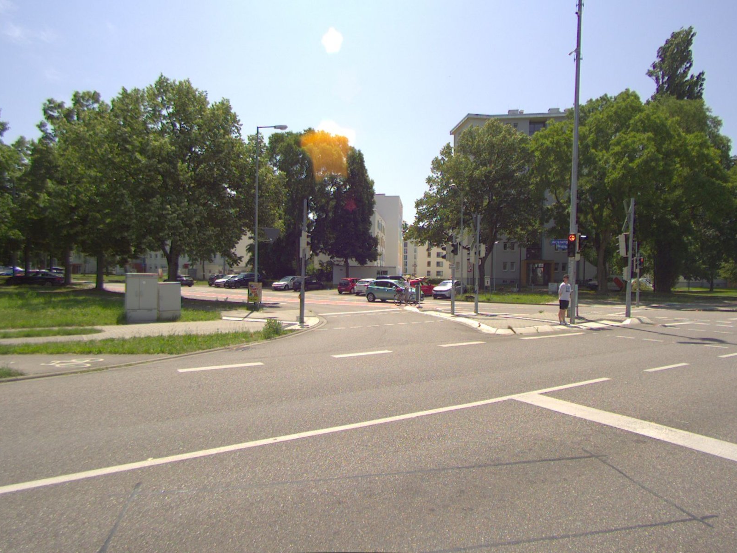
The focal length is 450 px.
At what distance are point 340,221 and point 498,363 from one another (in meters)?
55.8

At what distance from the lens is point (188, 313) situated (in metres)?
16.5

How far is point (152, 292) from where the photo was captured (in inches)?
631

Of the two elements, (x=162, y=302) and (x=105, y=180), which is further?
(x=105, y=180)

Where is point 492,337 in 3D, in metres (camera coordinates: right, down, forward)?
(3.19, 1.50, 11.81)

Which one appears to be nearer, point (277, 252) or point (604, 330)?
point (604, 330)

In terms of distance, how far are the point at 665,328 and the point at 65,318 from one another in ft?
61.5

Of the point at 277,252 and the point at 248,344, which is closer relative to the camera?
the point at 248,344

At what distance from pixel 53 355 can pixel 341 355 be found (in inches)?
211

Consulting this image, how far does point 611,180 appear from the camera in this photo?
34.0m

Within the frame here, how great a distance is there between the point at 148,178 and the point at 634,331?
2445 centimetres

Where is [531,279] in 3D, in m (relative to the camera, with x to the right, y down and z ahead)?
(22.11, 0.47, 62.64)

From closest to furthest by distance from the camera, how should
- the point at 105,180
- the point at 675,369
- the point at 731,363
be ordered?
the point at 675,369
the point at 731,363
the point at 105,180

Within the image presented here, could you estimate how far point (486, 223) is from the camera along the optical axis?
4945 centimetres

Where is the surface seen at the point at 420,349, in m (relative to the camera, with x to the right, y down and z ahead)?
(1.08, 1.47, 9.54)

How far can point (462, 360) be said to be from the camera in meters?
8.37

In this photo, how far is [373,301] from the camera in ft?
89.9

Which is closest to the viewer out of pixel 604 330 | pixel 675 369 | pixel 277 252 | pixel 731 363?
pixel 675 369

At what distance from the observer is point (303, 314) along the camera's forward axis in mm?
18706

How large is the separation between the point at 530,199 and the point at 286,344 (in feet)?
147

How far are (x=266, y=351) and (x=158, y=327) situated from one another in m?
5.60

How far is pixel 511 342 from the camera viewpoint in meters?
10.9

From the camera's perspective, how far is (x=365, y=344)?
1024 cm
